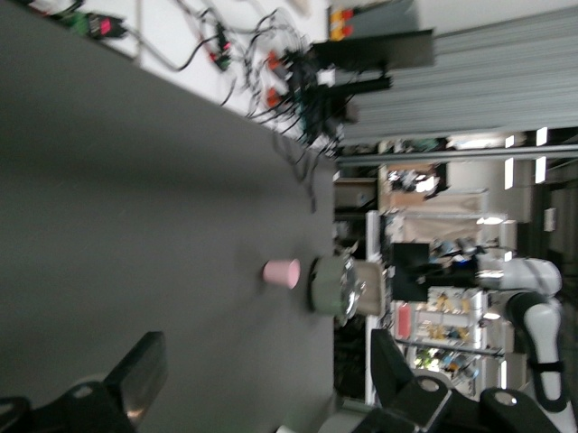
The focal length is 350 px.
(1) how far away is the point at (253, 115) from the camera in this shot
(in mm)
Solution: 951
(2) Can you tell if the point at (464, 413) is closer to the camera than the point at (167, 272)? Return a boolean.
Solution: true
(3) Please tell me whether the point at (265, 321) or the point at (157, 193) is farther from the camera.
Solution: point at (265, 321)
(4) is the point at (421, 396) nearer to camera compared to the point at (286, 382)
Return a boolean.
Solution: true
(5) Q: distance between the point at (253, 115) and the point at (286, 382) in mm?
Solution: 863
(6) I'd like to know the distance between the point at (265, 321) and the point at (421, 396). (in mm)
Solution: 963
